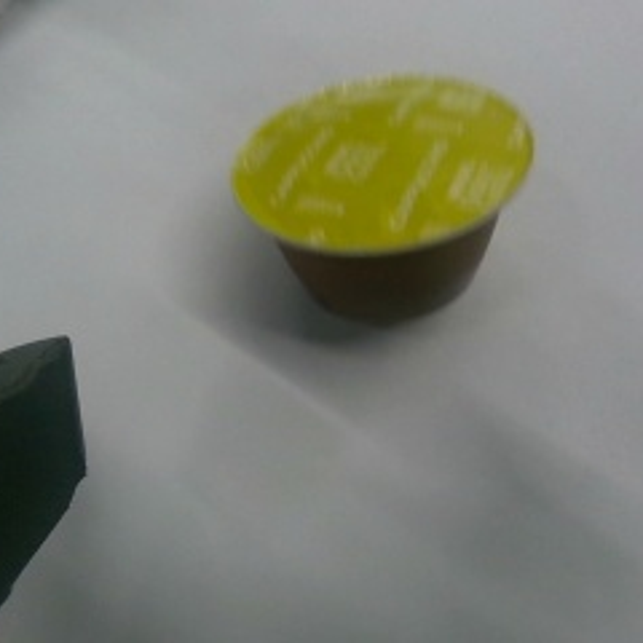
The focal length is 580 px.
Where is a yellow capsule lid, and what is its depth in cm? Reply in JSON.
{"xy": [381, 167], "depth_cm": 9.9}
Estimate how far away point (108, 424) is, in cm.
12.0
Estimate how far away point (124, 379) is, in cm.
12.3
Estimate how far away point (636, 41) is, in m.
0.161
